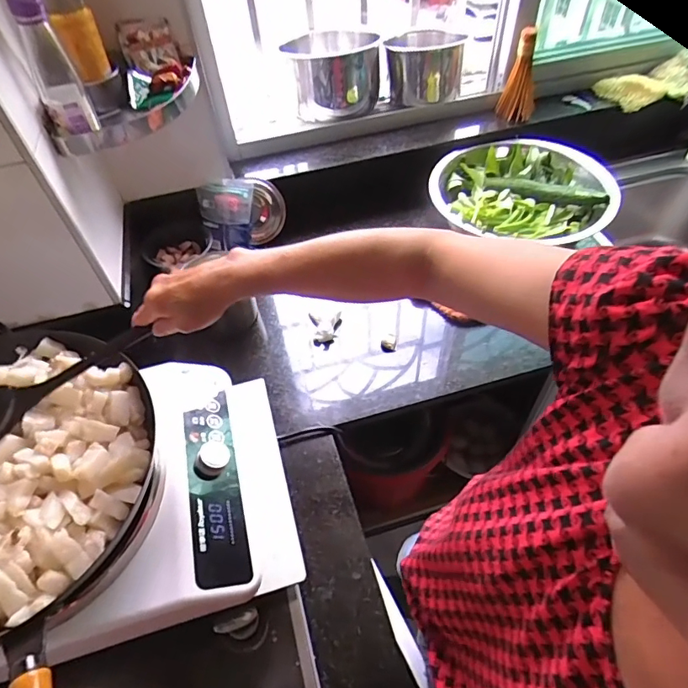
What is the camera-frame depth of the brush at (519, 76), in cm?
106.7
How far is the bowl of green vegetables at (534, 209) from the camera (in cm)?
99.3
